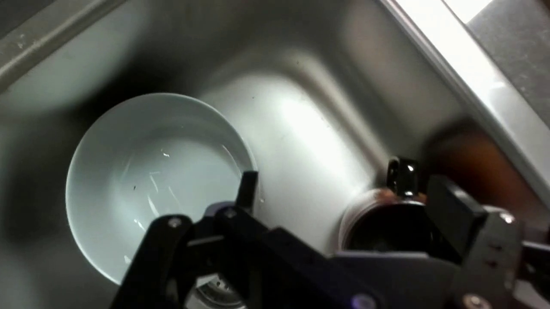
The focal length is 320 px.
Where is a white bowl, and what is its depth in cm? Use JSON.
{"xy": [163, 158], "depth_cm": 34.8}
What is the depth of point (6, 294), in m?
0.26
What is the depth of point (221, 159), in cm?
34.2
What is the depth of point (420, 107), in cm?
27.5
